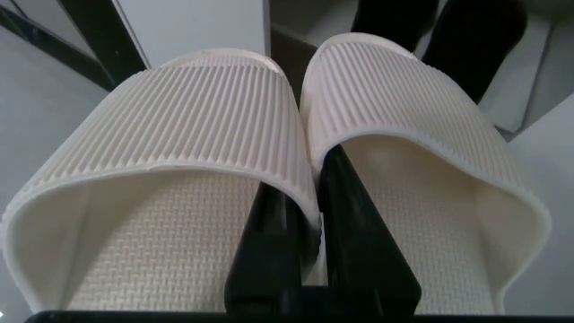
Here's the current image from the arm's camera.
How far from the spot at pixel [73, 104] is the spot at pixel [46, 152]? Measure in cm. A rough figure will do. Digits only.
14
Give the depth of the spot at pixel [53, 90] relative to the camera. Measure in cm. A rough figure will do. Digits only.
78
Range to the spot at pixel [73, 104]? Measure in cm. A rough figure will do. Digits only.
75
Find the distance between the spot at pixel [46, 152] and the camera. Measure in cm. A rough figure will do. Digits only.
71
